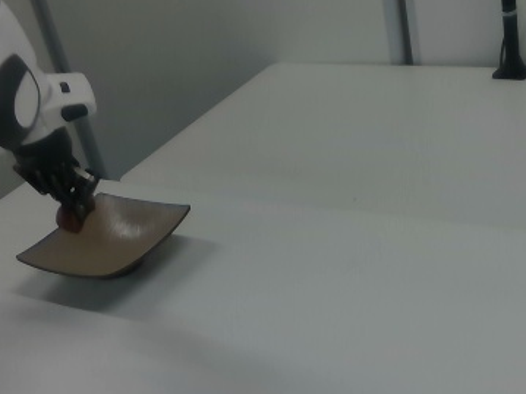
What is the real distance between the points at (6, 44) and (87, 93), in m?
0.136
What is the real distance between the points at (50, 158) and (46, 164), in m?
0.011
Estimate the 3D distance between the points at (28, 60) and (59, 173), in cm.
18.7
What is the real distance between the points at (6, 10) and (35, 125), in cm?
14.5
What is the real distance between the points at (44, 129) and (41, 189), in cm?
15.8
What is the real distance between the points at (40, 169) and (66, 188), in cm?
6.2
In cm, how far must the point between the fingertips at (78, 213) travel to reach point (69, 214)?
1.3
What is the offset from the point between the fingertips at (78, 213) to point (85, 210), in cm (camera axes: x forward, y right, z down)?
-2.1, 1.6, -0.3
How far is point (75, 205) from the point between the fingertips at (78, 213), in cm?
3.6
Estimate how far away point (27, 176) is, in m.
1.237
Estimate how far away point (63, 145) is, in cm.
116.1
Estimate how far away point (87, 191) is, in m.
1.202
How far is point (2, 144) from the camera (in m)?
0.993
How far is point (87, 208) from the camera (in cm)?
127.0
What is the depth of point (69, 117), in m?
1.125
